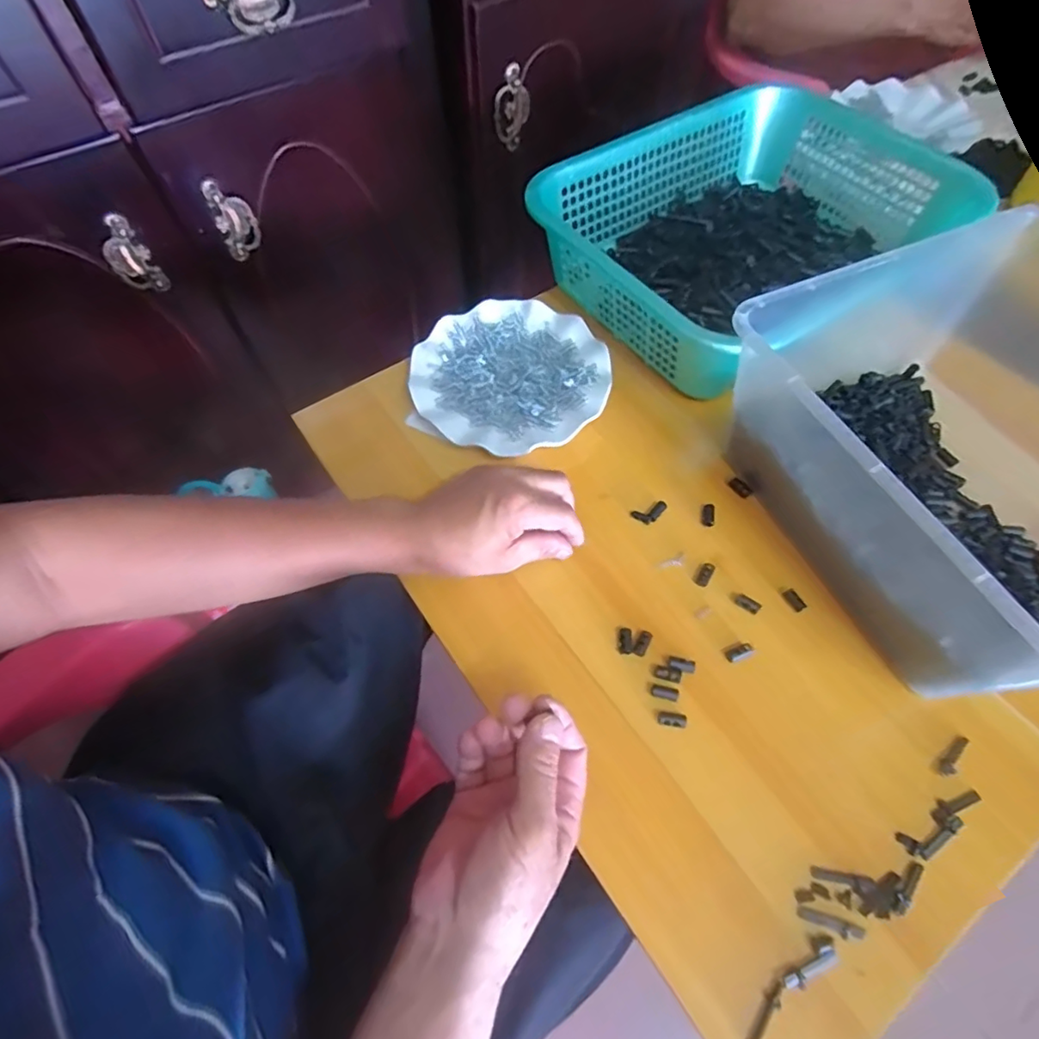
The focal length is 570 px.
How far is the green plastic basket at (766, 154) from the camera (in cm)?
58.6
